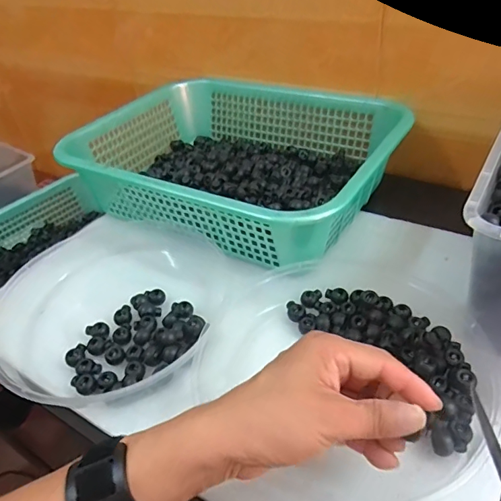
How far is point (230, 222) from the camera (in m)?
0.555
